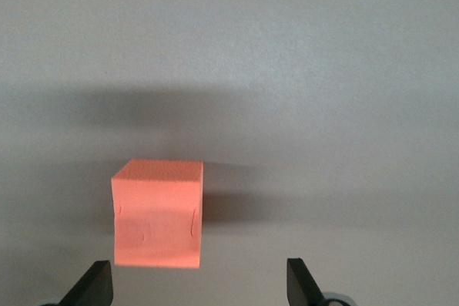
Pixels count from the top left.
As shown by the wrist cam, the gripper reaches the orange block in aim by moving up.
To center on the orange block, the arm must translate left.
Counting only the direction the gripper points, the orange block is ahead of the jaw tips by 3.6 cm.
